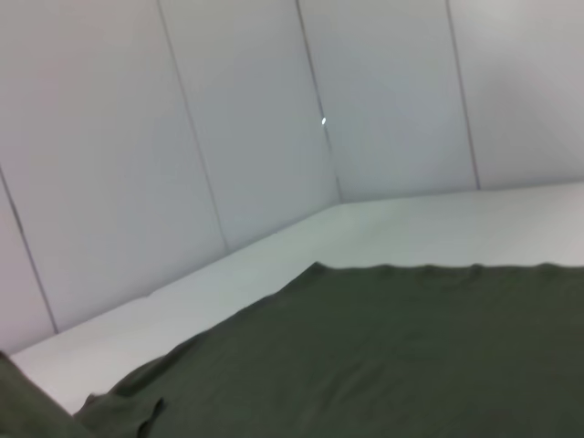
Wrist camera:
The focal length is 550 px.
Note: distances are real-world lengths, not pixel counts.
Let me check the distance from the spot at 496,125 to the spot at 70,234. 81.7 centimeters
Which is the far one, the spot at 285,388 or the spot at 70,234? The spot at 70,234
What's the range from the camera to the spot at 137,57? 105.8 centimeters
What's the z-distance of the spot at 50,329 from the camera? 94.1 centimeters
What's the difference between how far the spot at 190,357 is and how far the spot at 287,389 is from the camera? 14.2 centimeters
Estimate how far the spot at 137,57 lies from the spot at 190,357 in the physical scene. 63.8 centimeters
